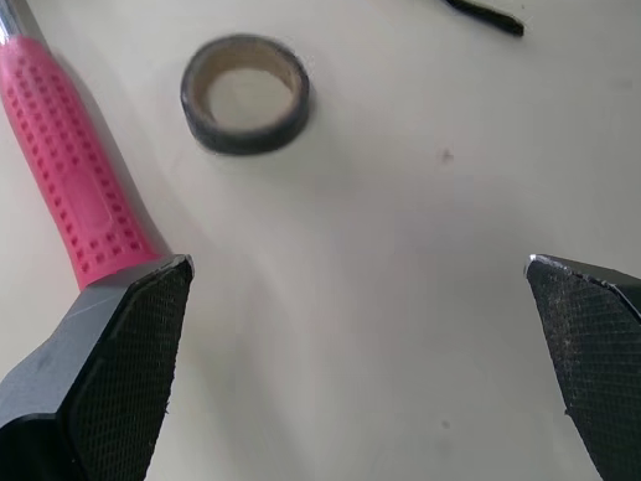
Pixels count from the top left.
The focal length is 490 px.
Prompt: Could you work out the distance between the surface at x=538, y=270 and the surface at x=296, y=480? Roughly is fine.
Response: 8 cm.

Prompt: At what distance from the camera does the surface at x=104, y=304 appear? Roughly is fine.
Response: 7 cm.

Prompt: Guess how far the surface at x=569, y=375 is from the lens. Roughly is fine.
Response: 9 cm.

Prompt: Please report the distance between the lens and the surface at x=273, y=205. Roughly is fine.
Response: 15 cm.

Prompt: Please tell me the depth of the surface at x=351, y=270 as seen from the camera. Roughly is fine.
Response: 14 cm.

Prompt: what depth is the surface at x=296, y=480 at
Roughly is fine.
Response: 12 cm.

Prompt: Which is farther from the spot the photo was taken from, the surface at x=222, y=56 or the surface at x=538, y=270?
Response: The surface at x=222, y=56.

